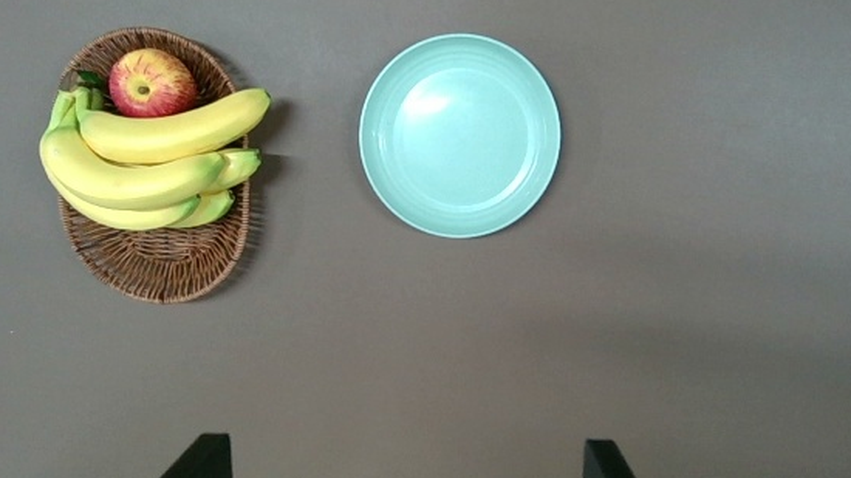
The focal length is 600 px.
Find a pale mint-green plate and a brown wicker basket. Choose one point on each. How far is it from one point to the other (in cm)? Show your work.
Pale mint-green plate: at (460, 130), depth ≈ 61.2 cm
Brown wicker basket: at (160, 266), depth ≈ 65.6 cm
Difference in the image plane ≈ 35.7 cm
Depth difference = 65.6 − 61.2 = 4.4 cm
Straight-line distance = √(difference in the image plane² + depth difference²) = √(35.7² + 4.4²) = 36.0 cm
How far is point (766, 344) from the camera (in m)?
0.64
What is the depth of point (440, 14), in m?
0.60
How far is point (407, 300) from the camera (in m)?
0.66
